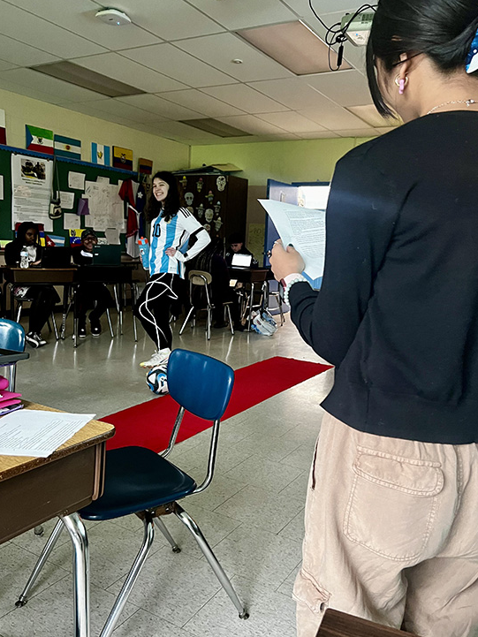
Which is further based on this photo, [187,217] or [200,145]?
[200,145]

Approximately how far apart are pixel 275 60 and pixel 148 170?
448cm

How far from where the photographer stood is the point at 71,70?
5.82 m

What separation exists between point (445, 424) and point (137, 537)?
1742mm

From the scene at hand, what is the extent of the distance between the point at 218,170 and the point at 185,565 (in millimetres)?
8324

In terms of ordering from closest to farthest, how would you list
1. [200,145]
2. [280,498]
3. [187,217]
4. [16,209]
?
[280,498] < [187,217] < [16,209] < [200,145]

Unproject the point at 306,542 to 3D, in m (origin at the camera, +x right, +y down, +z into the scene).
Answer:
(0.11, 0.37, 0.86)

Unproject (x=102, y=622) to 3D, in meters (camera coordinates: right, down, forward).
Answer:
(-0.43, 0.95, 1.64)

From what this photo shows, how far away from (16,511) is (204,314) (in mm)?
7087

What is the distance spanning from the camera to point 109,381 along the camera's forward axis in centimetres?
427

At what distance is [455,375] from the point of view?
700 mm

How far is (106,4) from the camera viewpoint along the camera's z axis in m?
4.06

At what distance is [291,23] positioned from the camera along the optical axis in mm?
4273

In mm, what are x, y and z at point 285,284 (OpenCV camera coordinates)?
(84, -62, 921)

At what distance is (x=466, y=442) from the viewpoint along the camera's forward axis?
2.36 feet

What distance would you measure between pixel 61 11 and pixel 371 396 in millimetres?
4676

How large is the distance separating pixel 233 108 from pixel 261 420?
4.97 metres

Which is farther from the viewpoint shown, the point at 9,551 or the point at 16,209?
the point at 16,209

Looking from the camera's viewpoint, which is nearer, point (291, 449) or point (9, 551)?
point (9, 551)

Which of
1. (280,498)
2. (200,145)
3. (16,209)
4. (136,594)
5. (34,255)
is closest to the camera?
(136,594)

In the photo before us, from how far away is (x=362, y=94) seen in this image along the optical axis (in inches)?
237

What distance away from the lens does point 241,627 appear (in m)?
1.65

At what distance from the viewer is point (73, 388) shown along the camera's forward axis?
4.03m
